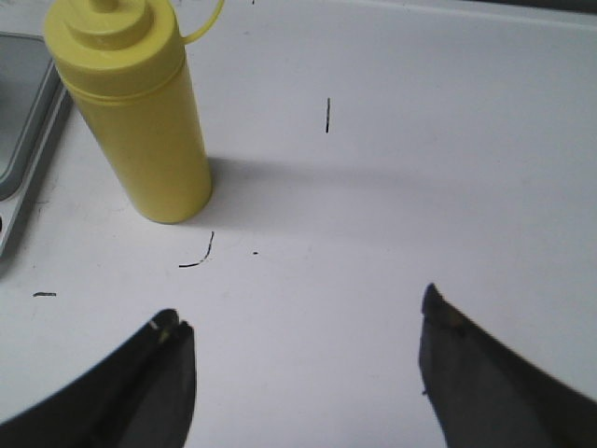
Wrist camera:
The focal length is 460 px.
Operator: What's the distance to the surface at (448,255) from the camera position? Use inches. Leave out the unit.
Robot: 14.1
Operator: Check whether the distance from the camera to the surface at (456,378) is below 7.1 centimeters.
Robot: No.
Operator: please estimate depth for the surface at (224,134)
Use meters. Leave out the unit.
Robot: 0.395
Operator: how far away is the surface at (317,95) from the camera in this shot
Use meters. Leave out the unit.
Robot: 0.422
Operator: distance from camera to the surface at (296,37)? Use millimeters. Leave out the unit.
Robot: 452
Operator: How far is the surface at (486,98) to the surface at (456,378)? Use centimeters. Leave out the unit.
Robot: 39.6
